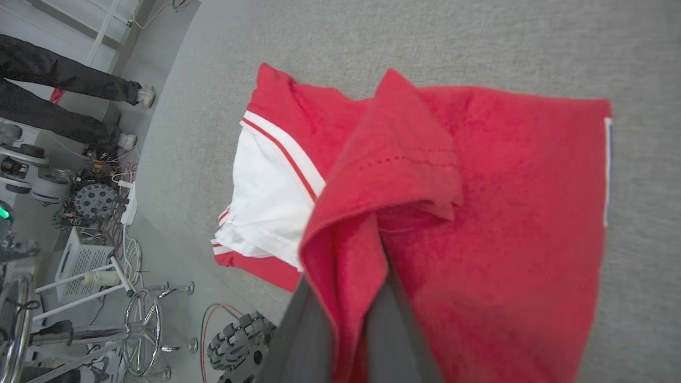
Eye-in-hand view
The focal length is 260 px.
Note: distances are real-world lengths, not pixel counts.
Euclidean the point at (256, 73)–the point at (461, 135): 27.0 cm
the point at (326, 41) rearward offset from the point at (461, 135): 12.6 cm
proximity winner the point at (591, 83) vs the point at (219, 210): the point at (591, 83)
range offset the point at (104, 175) behind the point at (256, 73): 158.6 cm
the point at (326, 41) → the point at (591, 83) length: 21.0 cm
